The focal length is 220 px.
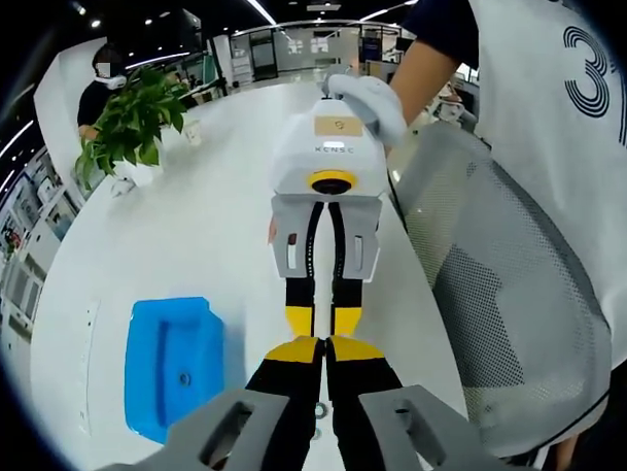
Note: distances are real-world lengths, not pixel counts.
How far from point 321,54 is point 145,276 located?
22.265ft

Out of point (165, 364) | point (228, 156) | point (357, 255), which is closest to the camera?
point (357, 255)

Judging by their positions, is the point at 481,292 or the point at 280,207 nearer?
the point at 280,207

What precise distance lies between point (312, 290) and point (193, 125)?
715 millimetres

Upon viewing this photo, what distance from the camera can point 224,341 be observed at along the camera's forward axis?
21.9cm

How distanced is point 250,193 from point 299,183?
30.5 cm

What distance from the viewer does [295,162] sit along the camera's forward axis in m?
0.11

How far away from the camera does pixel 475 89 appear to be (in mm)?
2319

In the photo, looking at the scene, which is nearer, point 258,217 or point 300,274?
point 300,274

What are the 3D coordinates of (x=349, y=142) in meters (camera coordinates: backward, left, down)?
(-0.102, -0.018, -0.047)

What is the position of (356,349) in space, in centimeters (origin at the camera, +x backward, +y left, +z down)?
(-9.1, -2.0, 5.4)

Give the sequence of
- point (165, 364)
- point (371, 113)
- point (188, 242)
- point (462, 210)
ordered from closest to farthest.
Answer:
point (371, 113), point (165, 364), point (462, 210), point (188, 242)

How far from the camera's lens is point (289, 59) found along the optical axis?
186.96 inches

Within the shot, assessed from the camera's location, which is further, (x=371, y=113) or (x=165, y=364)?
(x=165, y=364)

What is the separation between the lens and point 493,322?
170mm

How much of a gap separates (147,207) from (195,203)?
0.17 metres

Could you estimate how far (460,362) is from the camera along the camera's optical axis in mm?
190

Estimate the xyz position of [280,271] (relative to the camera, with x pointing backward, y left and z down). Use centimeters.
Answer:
(-16.4, 2.5, 2.7)

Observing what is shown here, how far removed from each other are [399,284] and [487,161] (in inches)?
7.98

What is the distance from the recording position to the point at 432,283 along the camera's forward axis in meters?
0.28

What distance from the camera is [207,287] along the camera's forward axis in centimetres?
27.1

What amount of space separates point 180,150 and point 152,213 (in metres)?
0.36

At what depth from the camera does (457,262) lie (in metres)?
0.25
